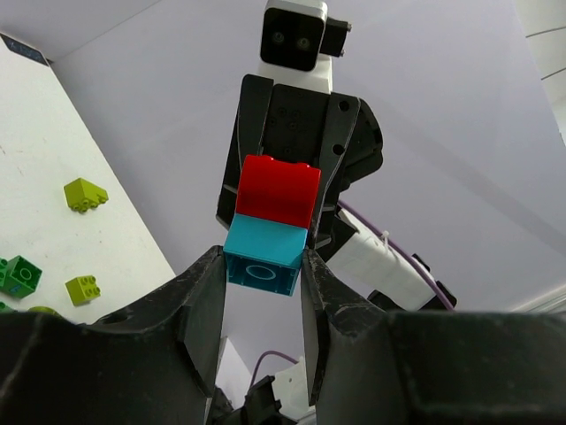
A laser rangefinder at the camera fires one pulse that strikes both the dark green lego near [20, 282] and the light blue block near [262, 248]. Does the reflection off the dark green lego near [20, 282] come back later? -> Yes
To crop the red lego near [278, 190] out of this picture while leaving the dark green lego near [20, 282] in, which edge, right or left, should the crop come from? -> Right
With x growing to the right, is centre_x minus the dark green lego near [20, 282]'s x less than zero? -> No
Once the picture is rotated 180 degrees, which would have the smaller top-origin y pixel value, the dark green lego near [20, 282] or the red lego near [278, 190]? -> The dark green lego
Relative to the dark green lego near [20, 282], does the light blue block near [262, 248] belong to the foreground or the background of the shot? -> The foreground
